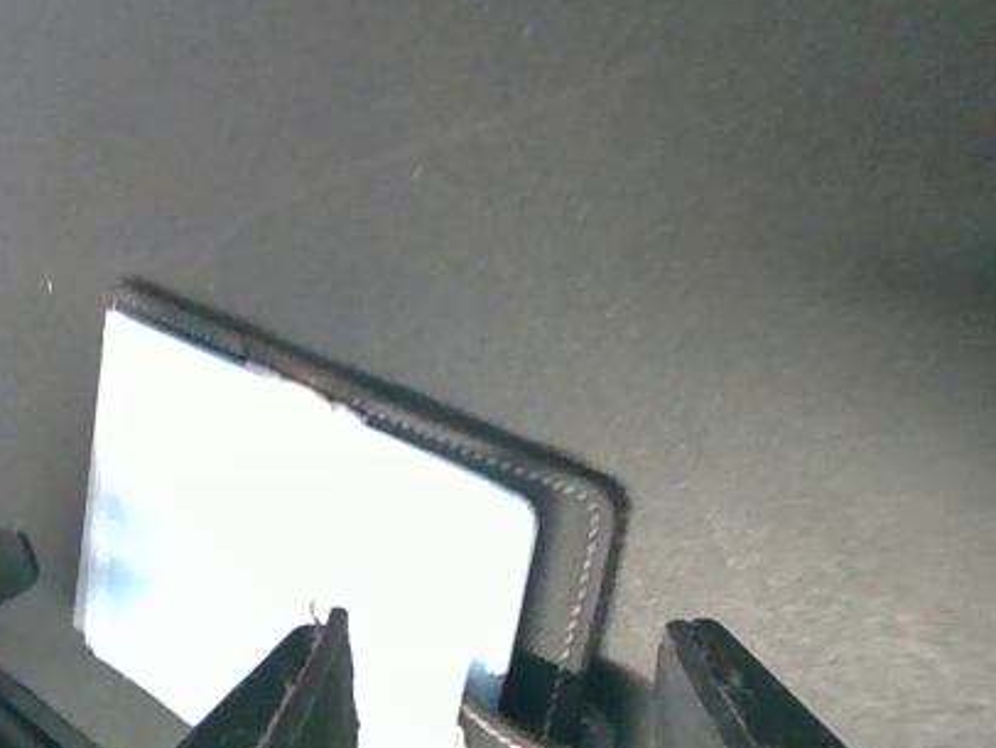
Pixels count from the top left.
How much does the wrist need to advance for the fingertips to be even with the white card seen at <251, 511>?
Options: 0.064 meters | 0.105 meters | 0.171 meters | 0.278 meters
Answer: 0.105 meters
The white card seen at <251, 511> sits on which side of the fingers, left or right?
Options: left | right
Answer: left
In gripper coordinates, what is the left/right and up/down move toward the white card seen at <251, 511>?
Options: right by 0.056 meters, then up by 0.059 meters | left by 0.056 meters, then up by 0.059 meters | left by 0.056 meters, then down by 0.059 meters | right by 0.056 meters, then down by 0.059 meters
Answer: left by 0.056 meters, then down by 0.059 meters
